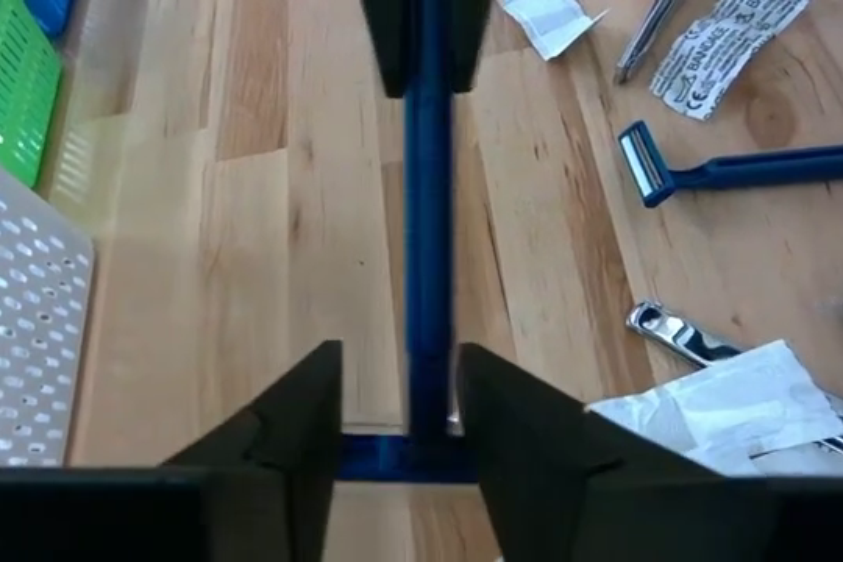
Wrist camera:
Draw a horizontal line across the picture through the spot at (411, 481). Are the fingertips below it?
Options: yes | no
no
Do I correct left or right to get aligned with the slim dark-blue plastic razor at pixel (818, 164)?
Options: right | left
right
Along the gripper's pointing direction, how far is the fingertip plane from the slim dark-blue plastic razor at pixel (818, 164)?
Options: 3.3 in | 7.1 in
3.3 in
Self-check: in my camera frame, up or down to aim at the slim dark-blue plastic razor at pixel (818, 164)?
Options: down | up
up
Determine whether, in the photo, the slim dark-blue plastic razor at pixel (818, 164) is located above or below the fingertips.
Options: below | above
above
